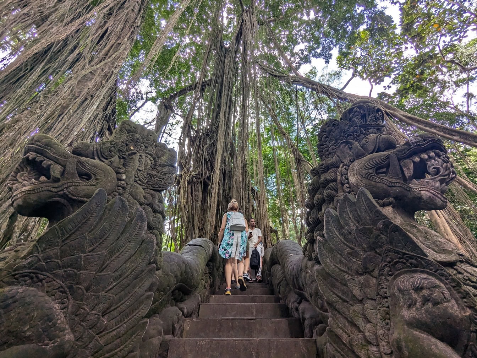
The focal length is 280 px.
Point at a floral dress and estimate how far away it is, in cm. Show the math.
Location: (232, 242)
Opposite edges: (230, 211), (234, 257)
Apparent size = √((234 − 230)² + (257 − 211)²) = 46 px
Actual size ≈ 79.2 cm
Distance = focal length × actual size / apparent size = 280 × 79.2 / 46 = 482.1 cm
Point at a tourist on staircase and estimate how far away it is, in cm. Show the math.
Location: (232, 245)
Opposite edges: (231, 293), (232, 199)
Apparent size = √((232 − 231)² + (293 − 199)²) = 94 px
Actual size ≈ 164.0 cm
Distance = focal length × actual size / apparent size = 280 × 164.0 / 94 = 488.5 cm
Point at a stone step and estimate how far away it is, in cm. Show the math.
Location: (242, 328)
Opposite edges: (184, 328), (302, 329)
Apparent size = √((302 − 184)² + (329 − 328)²) = 118 px
Actual size ≈ 138.3 cm
Distance = focal length × actual size / apparent size = 280 × 138.3 / 118 = 328.2 cm
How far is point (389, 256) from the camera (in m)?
2.23
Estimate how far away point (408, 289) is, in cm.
209.3
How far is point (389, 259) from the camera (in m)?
2.23
